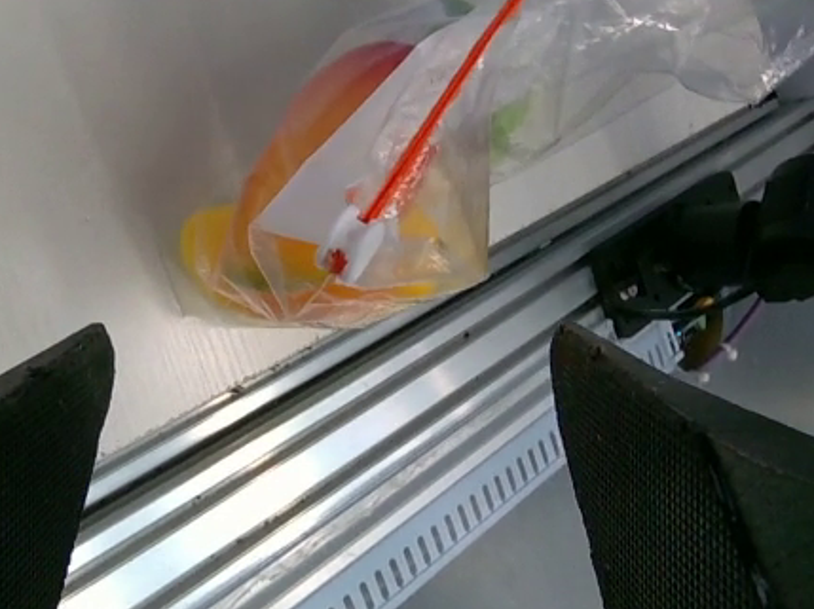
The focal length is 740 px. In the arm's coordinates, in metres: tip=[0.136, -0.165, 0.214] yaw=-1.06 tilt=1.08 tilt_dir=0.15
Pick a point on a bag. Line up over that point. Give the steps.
Bag: at (355, 224)
Where the gripper would land: (69, 327)
Gap right in the picture ≈ 0.046 m
Gap up in the picture ≈ 0.031 m
Picture right, in the arm's axes = (cos(yaw), sin(yaw)) = (cos(-1.06), sin(-1.06)) = (0.489, -0.872)
Picture up, in the arm's axes = (-sin(yaw), cos(yaw)) = (0.872, 0.489)
Move = gap right · picture right + gap up · picture up = 0.046 · (0.489, -0.872) + 0.031 · (0.872, 0.489) = (0.050, -0.025) m
Target = tip + move = (0.136, -0.165) + (0.050, -0.025) = (0.186, -0.190) m
Length of the move = √(0.050² + (-0.025)²) = 0.056 m
Already lined up (within 0.02 m)? 0.056 ≥ 0.02, so no
